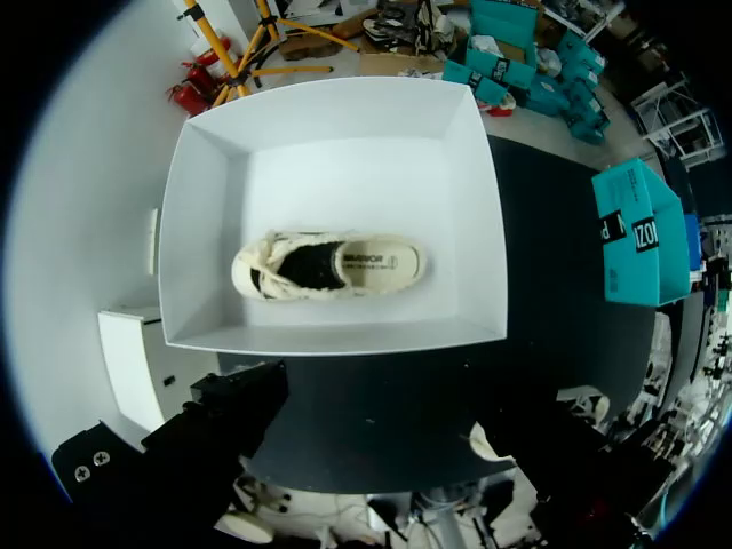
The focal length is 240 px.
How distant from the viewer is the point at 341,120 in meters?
0.288

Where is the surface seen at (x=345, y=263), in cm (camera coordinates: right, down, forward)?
(-3.6, -2.3, 32.1)

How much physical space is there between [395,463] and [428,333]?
29.0 cm

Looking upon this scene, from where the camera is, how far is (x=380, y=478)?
0.349 metres

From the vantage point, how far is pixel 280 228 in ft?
1.121

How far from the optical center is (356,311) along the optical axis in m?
0.344

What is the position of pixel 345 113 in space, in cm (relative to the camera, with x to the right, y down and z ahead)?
(-3.7, -22.8, 27.1)

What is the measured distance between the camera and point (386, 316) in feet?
1.129

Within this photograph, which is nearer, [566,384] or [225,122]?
[225,122]

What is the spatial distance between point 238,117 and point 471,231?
34.4 centimetres

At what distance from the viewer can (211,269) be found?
1.026 ft

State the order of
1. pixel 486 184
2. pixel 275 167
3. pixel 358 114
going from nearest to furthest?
pixel 486 184 < pixel 358 114 < pixel 275 167

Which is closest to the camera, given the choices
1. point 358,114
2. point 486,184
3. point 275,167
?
point 486,184

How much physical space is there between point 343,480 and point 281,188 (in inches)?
21.27

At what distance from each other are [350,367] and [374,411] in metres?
0.086

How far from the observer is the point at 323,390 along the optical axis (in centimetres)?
34.5

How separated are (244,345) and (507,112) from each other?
1682mm

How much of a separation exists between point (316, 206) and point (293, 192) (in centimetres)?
4.6

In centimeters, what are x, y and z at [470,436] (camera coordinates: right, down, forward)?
(17.3, 27.6, 34.0)

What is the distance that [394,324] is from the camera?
330 mm

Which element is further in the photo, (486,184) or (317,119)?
(317,119)

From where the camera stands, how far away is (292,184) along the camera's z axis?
0.341 meters
